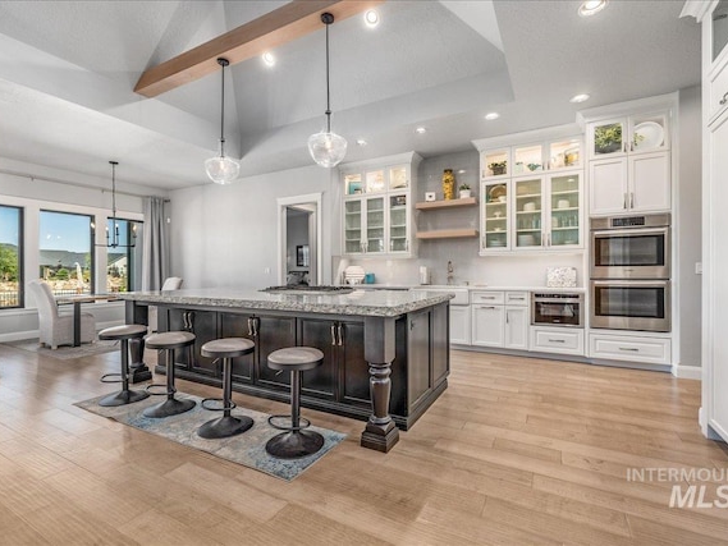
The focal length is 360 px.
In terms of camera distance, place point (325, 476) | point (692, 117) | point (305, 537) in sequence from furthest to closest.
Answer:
point (692, 117) → point (325, 476) → point (305, 537)

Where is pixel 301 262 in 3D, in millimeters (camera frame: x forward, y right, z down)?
(7484, -1294, -211)

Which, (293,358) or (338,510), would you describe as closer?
(338,510)

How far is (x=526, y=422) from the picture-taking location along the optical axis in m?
2.55

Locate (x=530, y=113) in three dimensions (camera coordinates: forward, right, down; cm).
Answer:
(397, 189, -181)

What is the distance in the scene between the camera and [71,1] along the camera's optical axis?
11.4 ft

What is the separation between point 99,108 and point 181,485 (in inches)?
163

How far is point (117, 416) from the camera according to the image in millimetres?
2763

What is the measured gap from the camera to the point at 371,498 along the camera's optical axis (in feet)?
5.74

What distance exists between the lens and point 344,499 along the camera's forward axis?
1.75 meters

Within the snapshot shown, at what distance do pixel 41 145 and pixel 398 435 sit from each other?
623cm

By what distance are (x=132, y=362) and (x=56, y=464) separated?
1.77 m

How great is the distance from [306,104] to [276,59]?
631mm

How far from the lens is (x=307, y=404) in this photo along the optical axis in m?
2.84

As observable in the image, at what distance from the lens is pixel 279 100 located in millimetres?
5121

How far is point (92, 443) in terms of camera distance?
2.36 m

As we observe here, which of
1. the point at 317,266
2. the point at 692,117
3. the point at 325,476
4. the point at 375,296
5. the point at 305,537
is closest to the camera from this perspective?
the point at 305,537

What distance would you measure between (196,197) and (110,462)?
21.0 feet

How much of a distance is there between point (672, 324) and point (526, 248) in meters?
1.70

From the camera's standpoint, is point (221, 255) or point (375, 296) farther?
point (221, 255)

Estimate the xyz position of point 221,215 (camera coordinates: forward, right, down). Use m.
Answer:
(7.22, -2.82, -1.15)

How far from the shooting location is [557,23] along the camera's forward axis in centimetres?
257

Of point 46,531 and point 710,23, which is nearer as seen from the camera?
point 46,531
